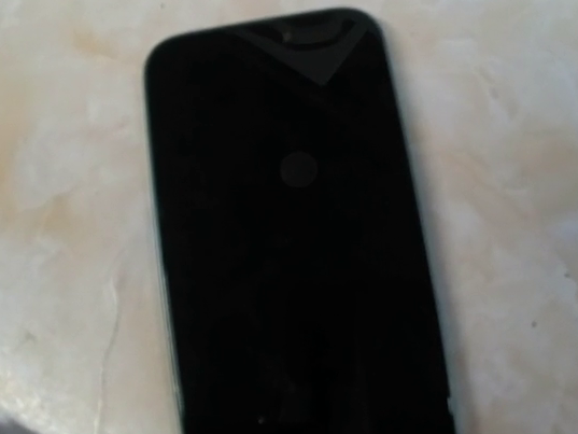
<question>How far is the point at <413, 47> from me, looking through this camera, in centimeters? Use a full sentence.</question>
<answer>In this image, the depth of the point at <413, 47> is roughly 16.1 centimeters.</answer>
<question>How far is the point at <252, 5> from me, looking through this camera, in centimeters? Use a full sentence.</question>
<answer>In this image, the depth of the point at <252, 5> is roughly 16.7 centimeters.</answer>
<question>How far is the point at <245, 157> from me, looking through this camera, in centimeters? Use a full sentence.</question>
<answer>In this image, the depth of the point at <245, 157> is roughly 14.9 centimeters.</answer>
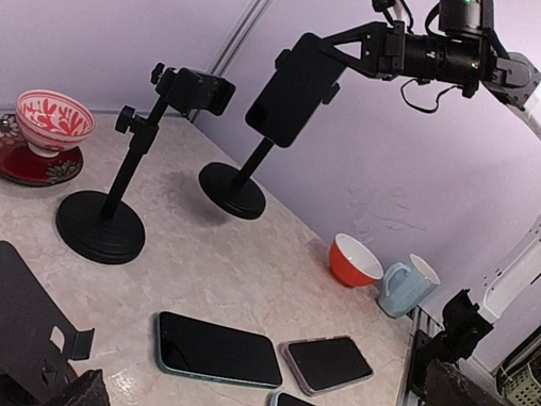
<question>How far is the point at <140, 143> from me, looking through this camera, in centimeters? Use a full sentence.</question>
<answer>In this image, the depth of the point at <140, 143> is roughly 36.2 centimeters.</answer>
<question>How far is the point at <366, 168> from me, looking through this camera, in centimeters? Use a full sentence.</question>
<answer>In this image, the depth of the point at <366, 168> is roughly 81.2 centimeters.</answer>
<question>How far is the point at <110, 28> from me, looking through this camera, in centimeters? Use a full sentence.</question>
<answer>In this image, the depth of the point at <110, 28> is roughly 56.8 centimeters.</answer>
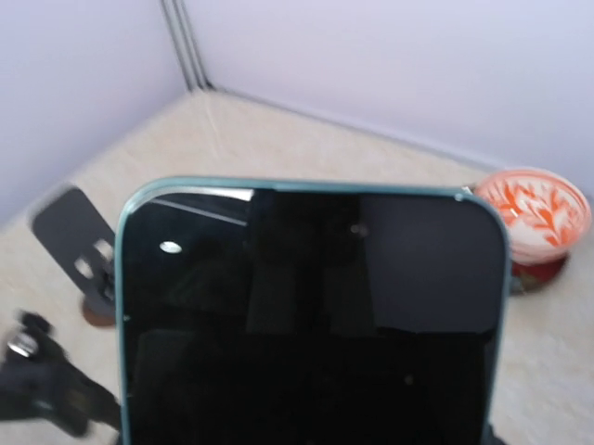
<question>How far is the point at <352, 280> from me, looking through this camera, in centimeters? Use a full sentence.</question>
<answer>In this image, the depth of the point at <352, 280> is roughly 8.2 centimeters.</answer>
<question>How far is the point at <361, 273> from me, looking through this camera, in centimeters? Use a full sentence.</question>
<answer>In this image, the depth of the point at <361, 273> is roughly 8.1 centimeters.</answer>
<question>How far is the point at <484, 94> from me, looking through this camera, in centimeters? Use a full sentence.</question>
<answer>In this image, the depth of the point at <484, 94> is roughly 55.1 centimeters.</answer>
